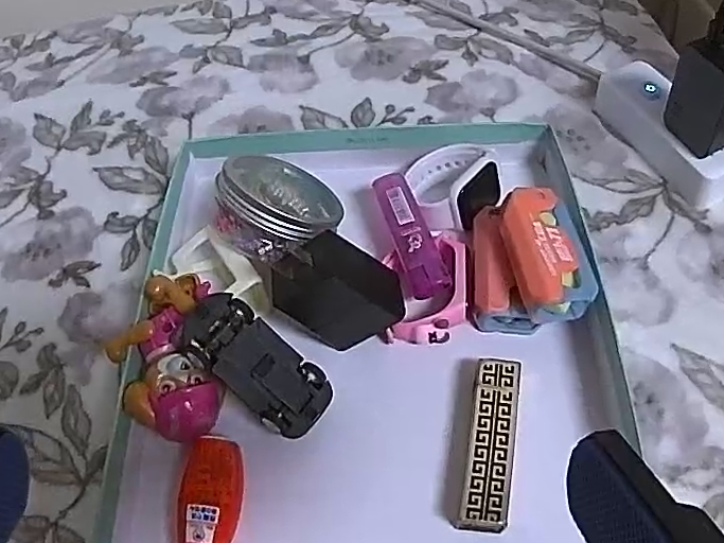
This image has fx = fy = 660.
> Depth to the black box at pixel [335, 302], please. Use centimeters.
29.8
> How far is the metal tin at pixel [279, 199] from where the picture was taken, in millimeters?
334
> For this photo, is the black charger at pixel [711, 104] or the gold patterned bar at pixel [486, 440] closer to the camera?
gold patterned bar
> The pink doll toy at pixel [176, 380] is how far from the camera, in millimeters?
290
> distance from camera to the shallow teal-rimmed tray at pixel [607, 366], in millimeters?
284
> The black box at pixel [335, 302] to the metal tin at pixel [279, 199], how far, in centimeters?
6.7
